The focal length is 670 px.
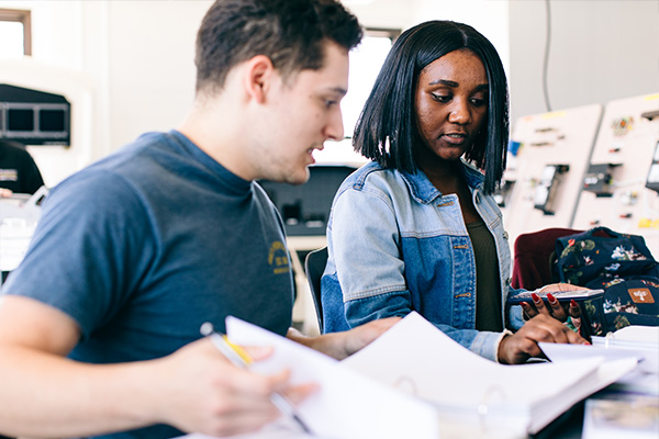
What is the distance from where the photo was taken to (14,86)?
471 centimetres

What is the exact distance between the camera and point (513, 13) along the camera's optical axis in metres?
3.97

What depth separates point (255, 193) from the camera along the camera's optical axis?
1035mm

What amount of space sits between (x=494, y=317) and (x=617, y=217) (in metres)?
2.30

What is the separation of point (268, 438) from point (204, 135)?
1.38ft

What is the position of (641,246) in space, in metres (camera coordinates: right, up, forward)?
(0.99, -0.09, 2.12)

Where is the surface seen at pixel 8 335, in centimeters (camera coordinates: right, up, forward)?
(-29, -11, 61)

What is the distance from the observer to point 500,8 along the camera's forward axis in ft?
13.3

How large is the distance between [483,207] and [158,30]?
4.03 m

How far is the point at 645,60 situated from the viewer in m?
3.88

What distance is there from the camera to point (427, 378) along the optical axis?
73 centimetres

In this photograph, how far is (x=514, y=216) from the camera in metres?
3.99

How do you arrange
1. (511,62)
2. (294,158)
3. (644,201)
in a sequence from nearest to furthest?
(294,158)
(644,201)
(511,62)

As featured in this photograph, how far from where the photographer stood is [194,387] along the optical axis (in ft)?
1.79

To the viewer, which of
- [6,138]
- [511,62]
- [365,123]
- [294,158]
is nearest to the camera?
[294,158]

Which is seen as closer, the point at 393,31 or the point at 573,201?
the point at 573,201

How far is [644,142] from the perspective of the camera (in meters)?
3.40

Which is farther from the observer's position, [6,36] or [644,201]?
[6,36]

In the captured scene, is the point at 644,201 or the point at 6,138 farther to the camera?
the point at 6,138

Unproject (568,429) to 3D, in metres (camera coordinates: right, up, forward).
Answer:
(0.27, -0.23, 0.75)

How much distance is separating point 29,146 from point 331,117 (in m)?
4.44

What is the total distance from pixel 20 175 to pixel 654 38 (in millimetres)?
3672

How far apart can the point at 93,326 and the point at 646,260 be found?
1849mm
